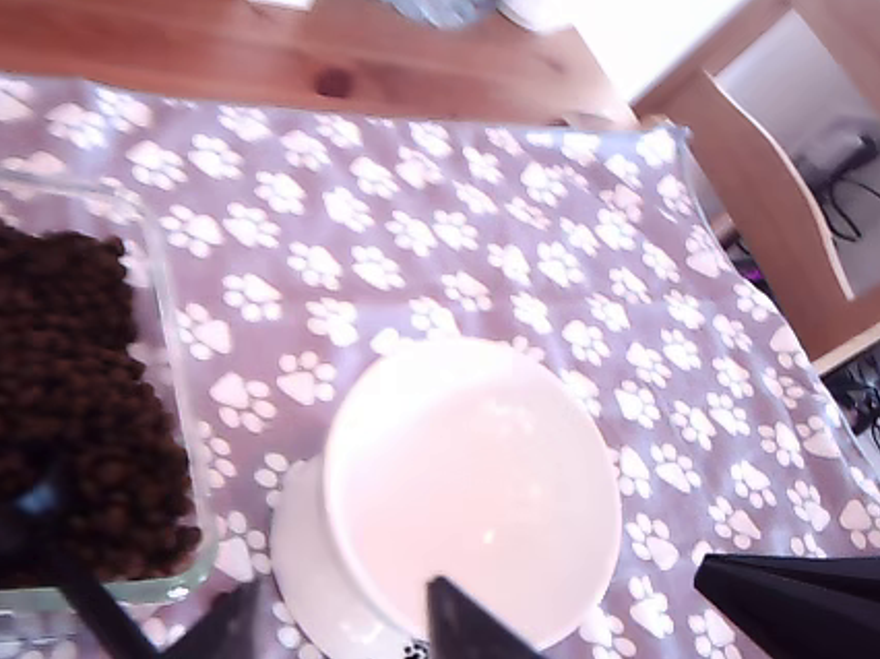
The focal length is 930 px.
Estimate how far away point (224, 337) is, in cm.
45.9
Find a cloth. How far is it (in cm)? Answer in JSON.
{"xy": [331, 238], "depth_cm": 53.5}
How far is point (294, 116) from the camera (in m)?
0.584
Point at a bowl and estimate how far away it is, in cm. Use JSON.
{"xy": [465, 472], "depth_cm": 41.0}
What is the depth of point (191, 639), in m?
0.111
